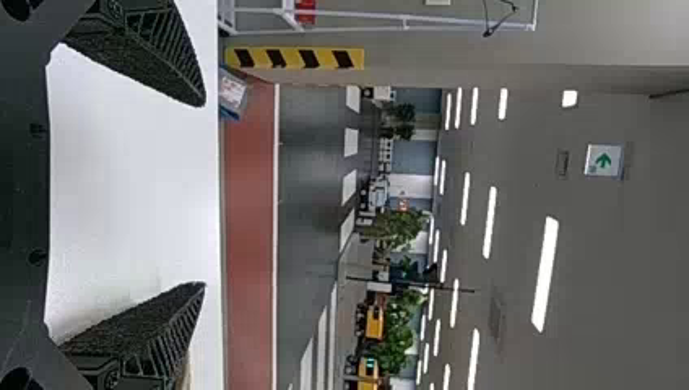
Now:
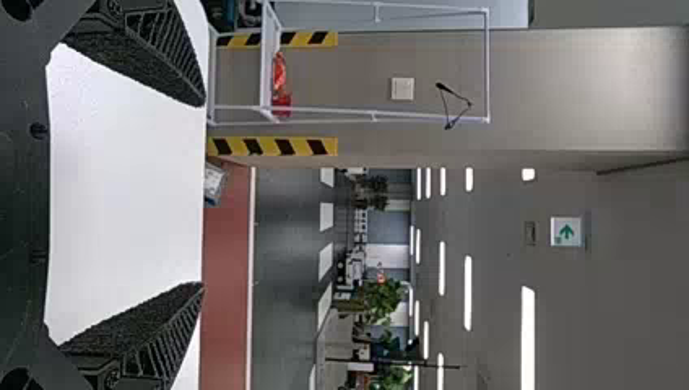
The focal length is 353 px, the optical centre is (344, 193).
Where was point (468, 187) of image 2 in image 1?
[501, 115]
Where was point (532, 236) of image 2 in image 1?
[564, 164]
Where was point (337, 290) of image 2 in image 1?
[359, 216]
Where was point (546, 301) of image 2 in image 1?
[570, 232]
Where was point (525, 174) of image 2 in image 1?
[566, 99]
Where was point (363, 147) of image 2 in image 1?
[391, 59]
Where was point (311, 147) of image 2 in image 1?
[336, 58]
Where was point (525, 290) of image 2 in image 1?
[549, 220]
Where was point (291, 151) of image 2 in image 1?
[316, 64]
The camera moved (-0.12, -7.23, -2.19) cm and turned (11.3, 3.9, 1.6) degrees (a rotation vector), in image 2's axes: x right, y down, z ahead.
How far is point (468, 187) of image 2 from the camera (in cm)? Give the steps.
In image 1: (501, 115)
Lens distortion: small
Corrected for the turn = (501, 115) rotated by (-11.3, -3.9, -1.6) degrees = (468, 183)
Parallax in y = 183 - 187 = -4 px, too small to triangulate
Depth ≈ 623.2 cm
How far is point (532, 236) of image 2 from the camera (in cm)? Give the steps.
In image 1: (564, 164)
Lens distortion: small
Corrected for the turn = (564, 164) rotated by (-11.3, -3.9, -1.6) degrees = (532, 228)
Parallax in y = 228 - 236 = -8 px, too small to triangulate
Depth ≈ 368.7 cm
